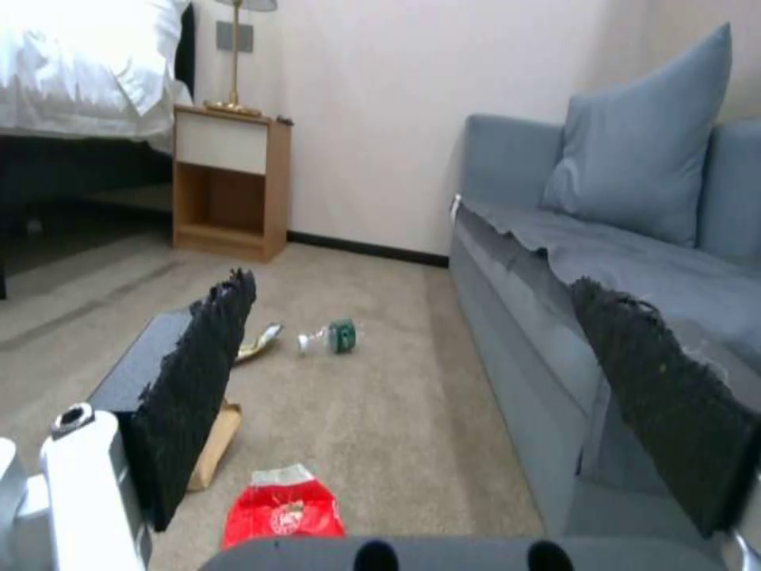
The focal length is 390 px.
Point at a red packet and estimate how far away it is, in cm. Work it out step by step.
Pixel: (283, 508)
Edges: (229, 510), (334, 498)
Apparent size = sqrt((334 - 229)^2 + (510 - 498)^2) = 106 px
Physical size ≈ 14.4 cm
Depth = focal length * physical size / apparent size = 390 * 14.4 / 106 = 53.0 cm
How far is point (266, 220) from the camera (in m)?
1.62
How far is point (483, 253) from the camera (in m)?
1.07
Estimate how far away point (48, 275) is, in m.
1.19
